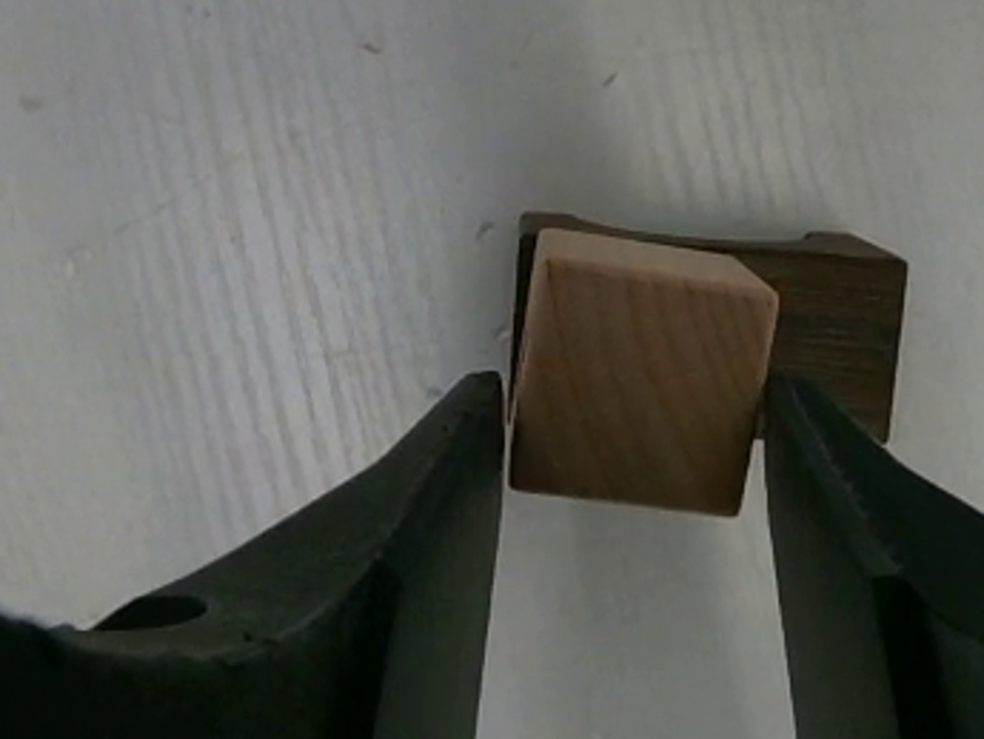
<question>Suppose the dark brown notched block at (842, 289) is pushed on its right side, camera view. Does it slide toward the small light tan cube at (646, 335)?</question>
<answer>Yes</answer>
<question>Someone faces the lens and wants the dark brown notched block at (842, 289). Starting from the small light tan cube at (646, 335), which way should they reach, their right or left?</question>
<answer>Left</answer>
